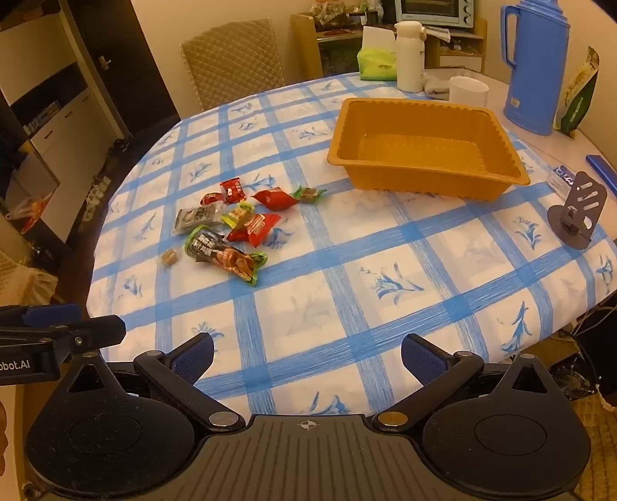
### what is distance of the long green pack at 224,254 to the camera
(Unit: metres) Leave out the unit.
0.337

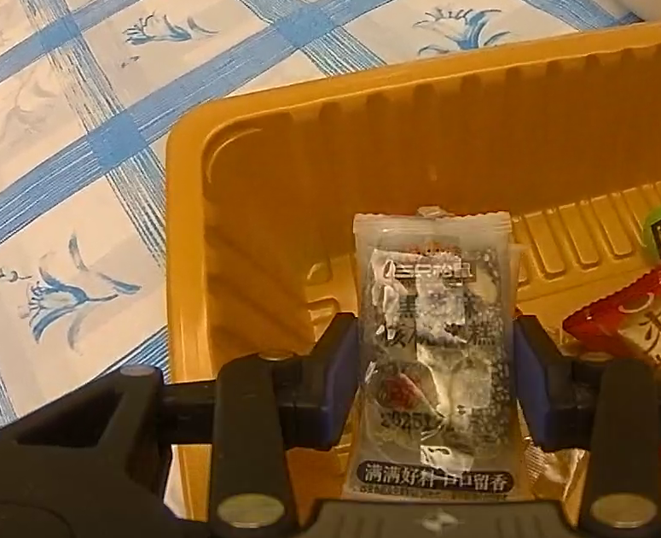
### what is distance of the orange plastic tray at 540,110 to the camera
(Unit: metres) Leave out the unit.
0.207

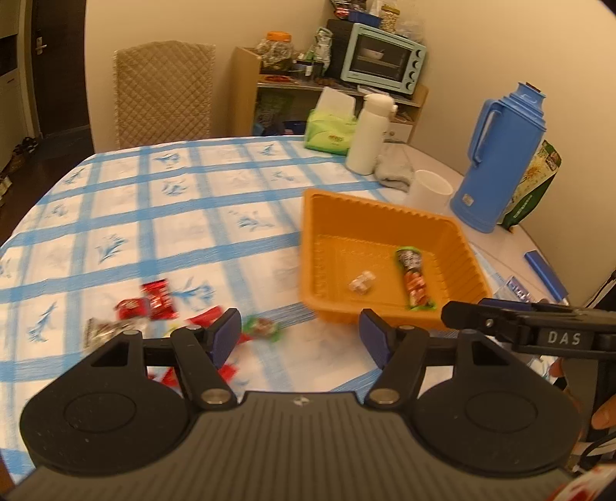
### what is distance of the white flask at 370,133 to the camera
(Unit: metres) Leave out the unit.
0.574

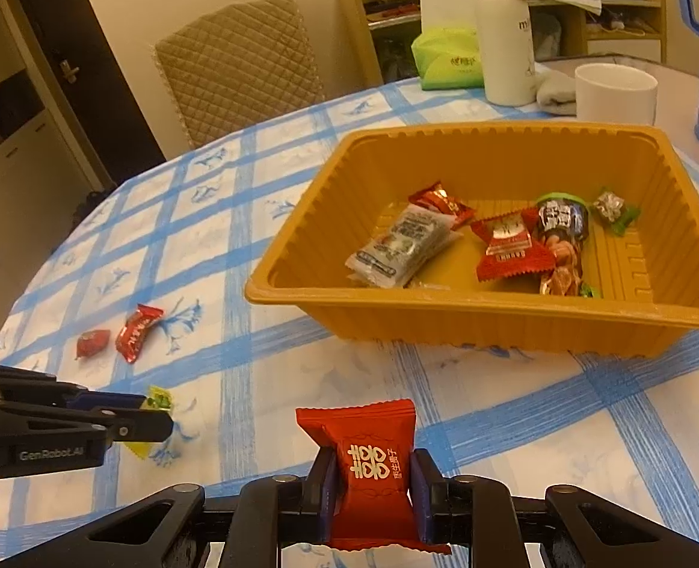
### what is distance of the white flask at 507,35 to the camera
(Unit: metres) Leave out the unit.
0.460

